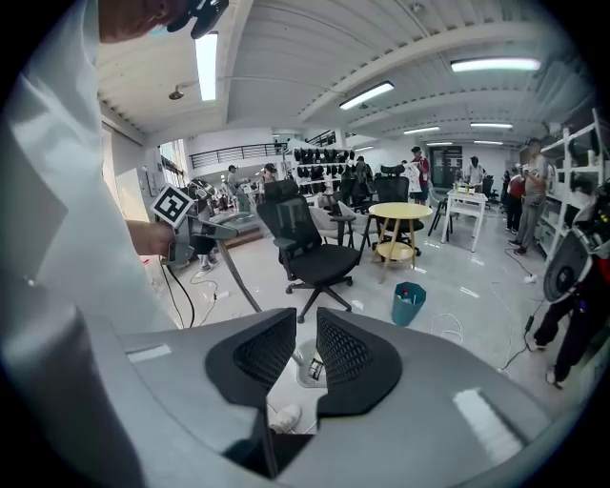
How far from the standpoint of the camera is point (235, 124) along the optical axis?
2588 mm

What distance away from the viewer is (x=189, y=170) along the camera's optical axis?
554.6cm

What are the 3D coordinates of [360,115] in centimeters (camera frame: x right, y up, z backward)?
(156.5, 344.4, -320.1)

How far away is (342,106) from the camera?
2.145m

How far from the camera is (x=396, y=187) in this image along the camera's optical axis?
5.606 ft

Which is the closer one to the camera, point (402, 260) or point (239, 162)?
point (402, 260)

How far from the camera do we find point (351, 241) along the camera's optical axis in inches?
66.15

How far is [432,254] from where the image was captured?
1518mm

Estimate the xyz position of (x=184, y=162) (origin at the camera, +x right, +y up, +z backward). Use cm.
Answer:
(-561.0, 350.0, -507.6)

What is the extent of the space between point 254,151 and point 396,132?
265.43 inches

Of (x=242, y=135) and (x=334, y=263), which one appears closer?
(x=334, y=263)

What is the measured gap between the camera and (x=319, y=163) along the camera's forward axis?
3291 mm

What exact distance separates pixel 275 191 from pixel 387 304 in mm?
1380

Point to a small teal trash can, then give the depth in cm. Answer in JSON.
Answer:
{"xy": [407, 303], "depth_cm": 73.4}

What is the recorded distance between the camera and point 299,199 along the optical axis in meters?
1.354

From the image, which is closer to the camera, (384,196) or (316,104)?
(384,196)

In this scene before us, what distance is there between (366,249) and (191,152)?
8.593m

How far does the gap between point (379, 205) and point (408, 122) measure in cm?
457.1
